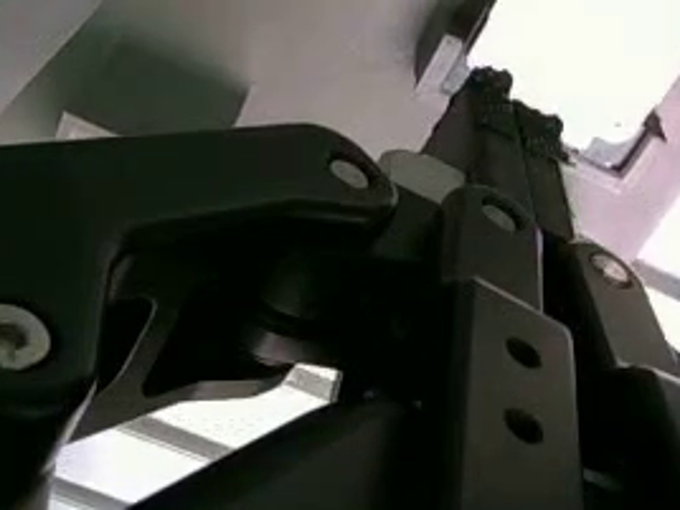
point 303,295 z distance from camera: 10.8 cm
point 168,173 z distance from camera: 10.0 cm
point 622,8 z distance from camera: 20.8 cm
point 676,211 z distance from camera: 25.9 cm
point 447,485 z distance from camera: 7.3 cm
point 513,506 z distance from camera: 7.4 cm
